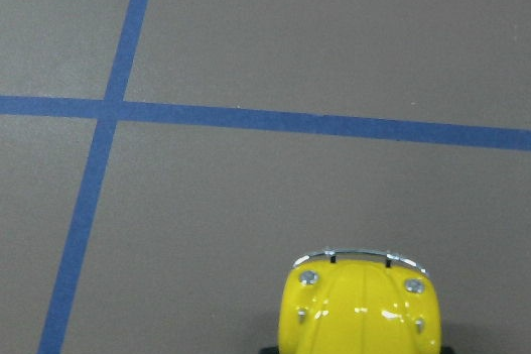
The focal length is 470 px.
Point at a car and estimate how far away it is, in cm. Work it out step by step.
Position in the image: (355, 303)
Endpoints: (282, 303), (437, 303)
Apparent span = 437 - 282 = 155 px
Actual span ≈ 4.5 cm
Distance from the camera = focal length * actual span / apparent span = 470 * 4.5 / 155 = 13.6 cm
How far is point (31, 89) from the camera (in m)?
0.233
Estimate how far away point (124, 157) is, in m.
0.219
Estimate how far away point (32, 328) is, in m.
0.197
